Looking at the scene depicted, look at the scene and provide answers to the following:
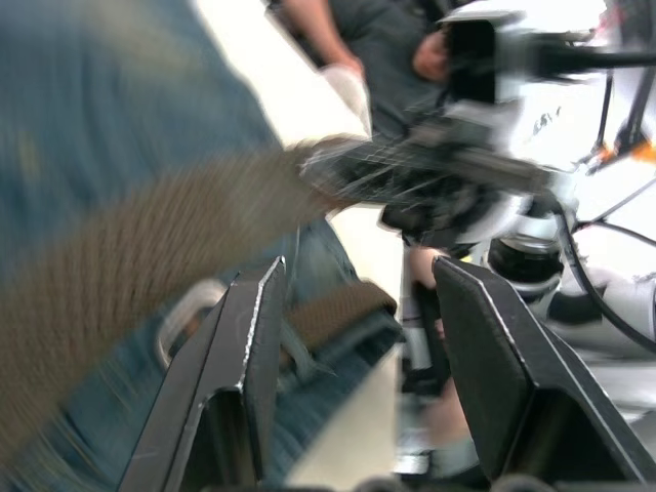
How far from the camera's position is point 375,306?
306 millimetres

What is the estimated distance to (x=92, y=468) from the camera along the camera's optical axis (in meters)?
0.154

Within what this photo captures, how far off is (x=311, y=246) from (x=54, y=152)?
0.205m

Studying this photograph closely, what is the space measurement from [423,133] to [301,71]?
46.1cm

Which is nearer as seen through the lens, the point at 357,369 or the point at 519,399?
the point at 519,399

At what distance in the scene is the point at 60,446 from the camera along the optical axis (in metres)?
0.152

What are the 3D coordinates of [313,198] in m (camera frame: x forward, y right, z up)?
(0.157, -0.006, 0.017)

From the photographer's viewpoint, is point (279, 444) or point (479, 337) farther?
point (279, 444)

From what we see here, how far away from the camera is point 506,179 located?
16.6 centimetres

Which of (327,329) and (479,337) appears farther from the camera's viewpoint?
(327,329)

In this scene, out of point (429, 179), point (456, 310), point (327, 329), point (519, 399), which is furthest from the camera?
point (327, 329)

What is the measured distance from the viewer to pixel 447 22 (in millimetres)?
177

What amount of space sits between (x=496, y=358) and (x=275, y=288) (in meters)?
0.043

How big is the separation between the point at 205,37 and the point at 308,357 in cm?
32.2

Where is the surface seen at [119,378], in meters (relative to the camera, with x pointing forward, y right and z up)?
(0.164, -0.085, -0.056)

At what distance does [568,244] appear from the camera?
0.303 meters

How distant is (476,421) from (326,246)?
11.96 inches

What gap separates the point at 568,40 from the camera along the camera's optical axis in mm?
166

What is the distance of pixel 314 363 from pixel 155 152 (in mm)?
171

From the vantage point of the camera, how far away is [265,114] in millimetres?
417

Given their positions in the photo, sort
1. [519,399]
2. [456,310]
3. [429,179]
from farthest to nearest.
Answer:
1. [429,179]
2. [456,310]
3. [519,399]

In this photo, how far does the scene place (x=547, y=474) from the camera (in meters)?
0.063

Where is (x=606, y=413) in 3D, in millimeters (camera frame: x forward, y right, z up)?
(57, 40, -24)
